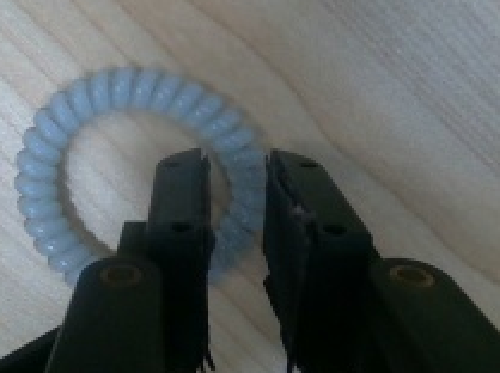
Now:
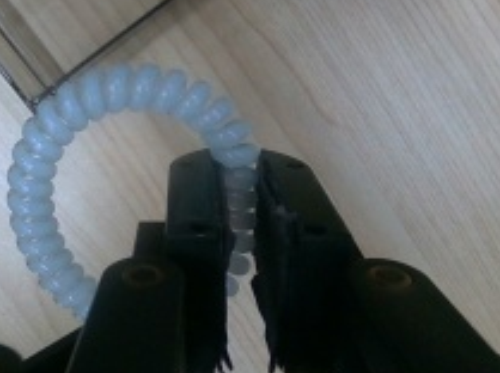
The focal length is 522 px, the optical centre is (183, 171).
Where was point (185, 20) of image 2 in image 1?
out of view
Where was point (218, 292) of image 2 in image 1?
on the gripper
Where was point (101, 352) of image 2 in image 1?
on the gripper
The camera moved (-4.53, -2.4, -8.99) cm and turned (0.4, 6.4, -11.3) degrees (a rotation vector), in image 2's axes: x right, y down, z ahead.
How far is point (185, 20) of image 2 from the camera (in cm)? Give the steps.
In image 1: out of view, so can't triangulate
Estimated depth ≈ 18.7 cm
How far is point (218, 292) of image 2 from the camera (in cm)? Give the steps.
In image 1: it moves with the camera, so can't triangulate
Estimated depth ≈ 7.8 cm
